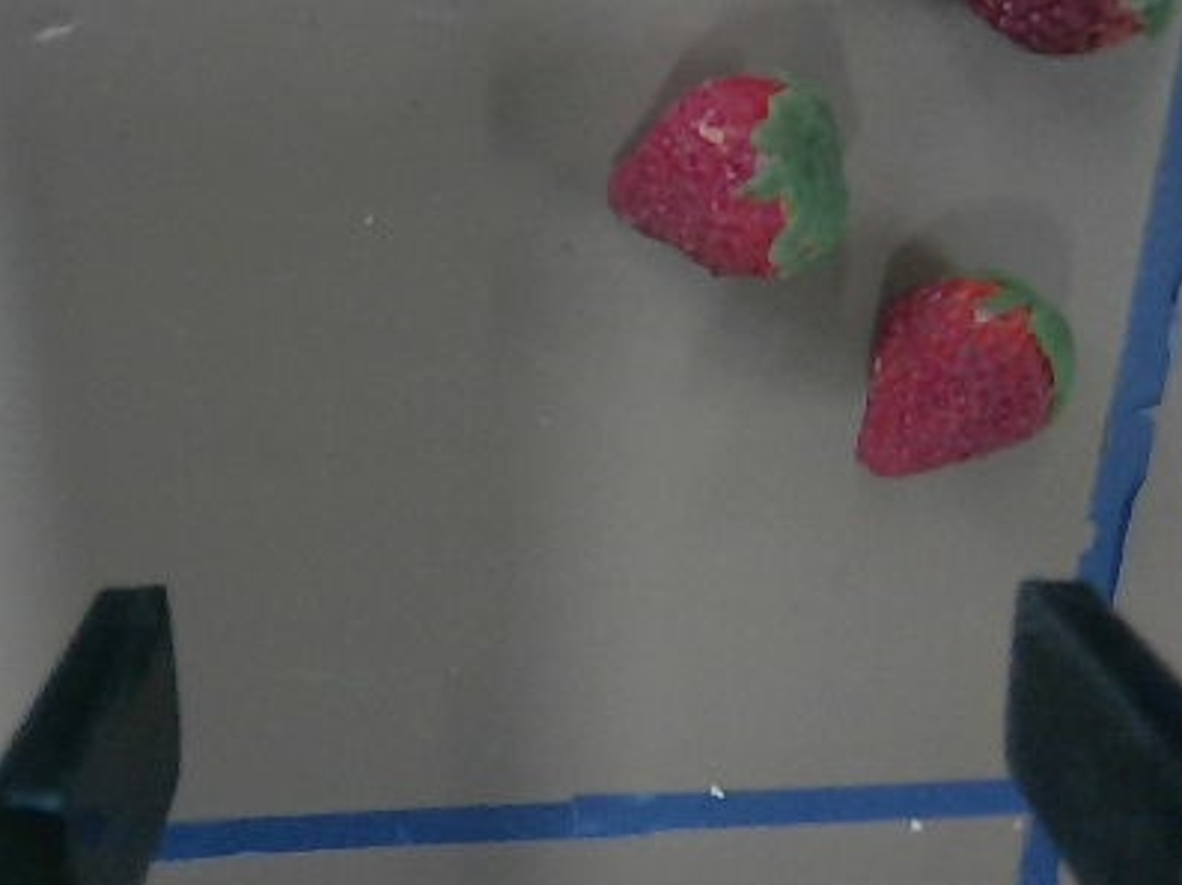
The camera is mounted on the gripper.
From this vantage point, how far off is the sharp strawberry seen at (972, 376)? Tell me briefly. Approximately 21.8 centimetres.
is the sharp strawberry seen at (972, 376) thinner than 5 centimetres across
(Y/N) Y
